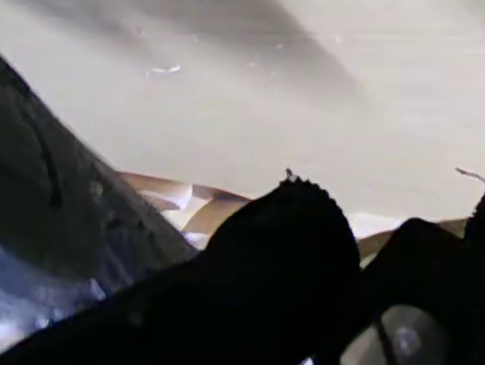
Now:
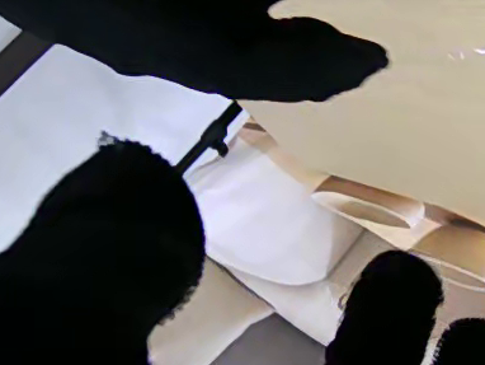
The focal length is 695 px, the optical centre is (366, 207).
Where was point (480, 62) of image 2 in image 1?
[140, 76]
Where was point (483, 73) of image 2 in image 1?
[146, 83]
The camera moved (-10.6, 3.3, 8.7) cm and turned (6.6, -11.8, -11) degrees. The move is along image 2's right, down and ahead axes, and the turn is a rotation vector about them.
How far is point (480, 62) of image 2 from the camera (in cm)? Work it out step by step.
Match in image 1: (140, 76)
Lens distortion: small
Without the rotation = (140, 76) rotated by (-6.6, 11.8, 11) degrees = (312, 136)
Shift in x = 312 − 480 = -168 px
Pixels from centre = 312 − 366 = -54 px
Depth = (focal length × move right − pixels from centre × move ahead) ÷ shift = (695 × (-10.6) − (-54) × 8.7) ÷ (-168) = (-7367 − (-469.8)) ÷ (-168) = -6897.2 ÷ (-168) = 41.1 cm
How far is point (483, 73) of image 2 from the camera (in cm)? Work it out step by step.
Match in image 1: (146, 83)
Lens distortion: small
Without the rotation = (146, 83) rotated by (-6.6, 11.8, 11) degrees = (316, 143)
Shift in x = 316 − 483 = -167 px
Pixels from centre = 316 − 366 = -50 px
Depth = (focal length × move right − pixels from centre × move ahead) ÷ shift = (695 × (-10.6) − (-50) × 8.7) ÷ (-167) = (-7367 − (-435)) ÷ (-167) = -6932 ÷ (-167) = 41.5 cm
